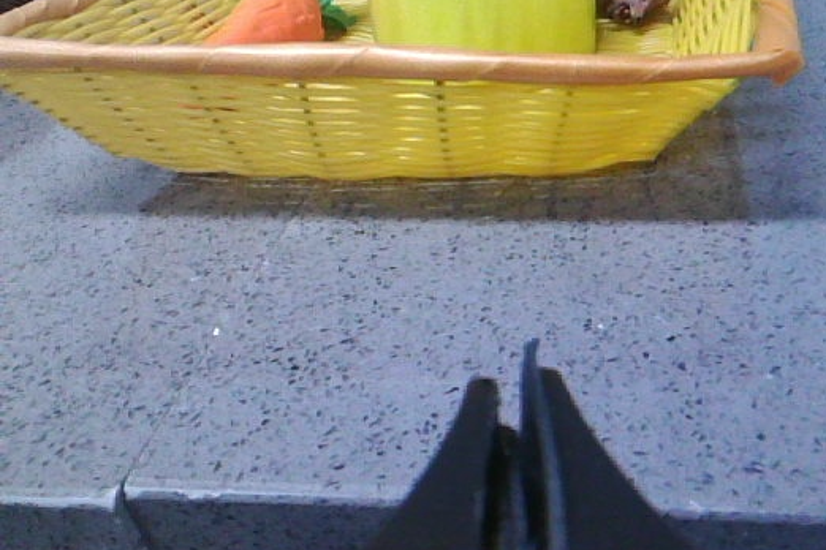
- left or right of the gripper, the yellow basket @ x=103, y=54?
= left
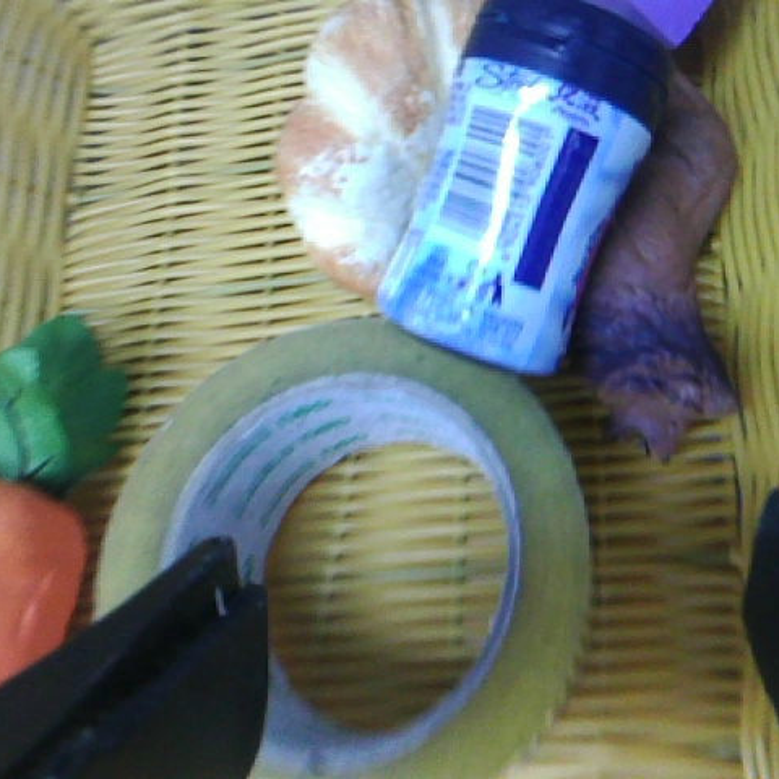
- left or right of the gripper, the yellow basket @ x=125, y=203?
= left
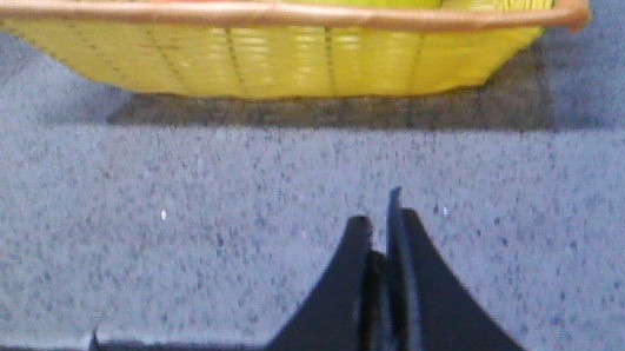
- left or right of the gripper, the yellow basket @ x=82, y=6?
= left
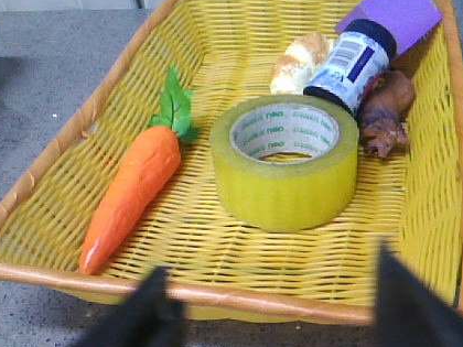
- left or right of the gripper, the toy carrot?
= left
